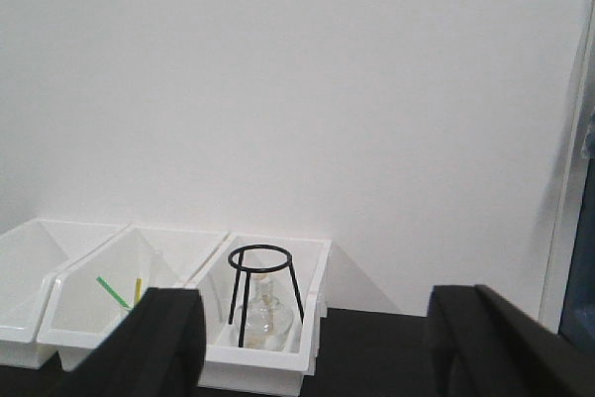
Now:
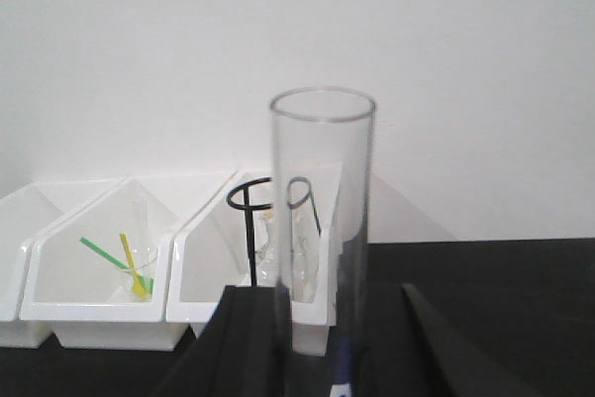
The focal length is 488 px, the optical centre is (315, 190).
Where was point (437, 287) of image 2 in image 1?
[384, 351]
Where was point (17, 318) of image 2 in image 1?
[33, 340]
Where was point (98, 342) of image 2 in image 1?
hidden
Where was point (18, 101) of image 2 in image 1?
[42, 146]
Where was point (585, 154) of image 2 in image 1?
[507, 258]
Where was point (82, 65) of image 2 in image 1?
[110, 127]
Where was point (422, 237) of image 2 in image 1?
[375, 307]
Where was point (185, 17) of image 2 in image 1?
[209, 104]
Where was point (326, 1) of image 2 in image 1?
[325, 112]
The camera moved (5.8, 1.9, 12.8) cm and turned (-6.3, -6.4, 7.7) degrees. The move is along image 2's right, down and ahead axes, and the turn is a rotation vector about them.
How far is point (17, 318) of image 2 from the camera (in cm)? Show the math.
In image 1: (33, 340)
Lens distortion: small
Without the rotation = (33, 340) rotated by (6.3, 6.4, -7.7) degrees = (125, 307)
Parallax in x = 125 - 17 = 108 px
Pixels from centre = 125 - 315 = -190 px
Depth = (focal length * move right - pixels from centre * move ahead) / parallax = (488 * 5.8 - (-190) * 12.8) / 108 = (2830.4 - (-2432)) / 108 = 5262.4 / 108 = 48.7 cm
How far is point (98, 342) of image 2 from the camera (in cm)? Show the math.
In image 1: hidden, so can't triangulate
Depth by eye ~ 51.5 cm
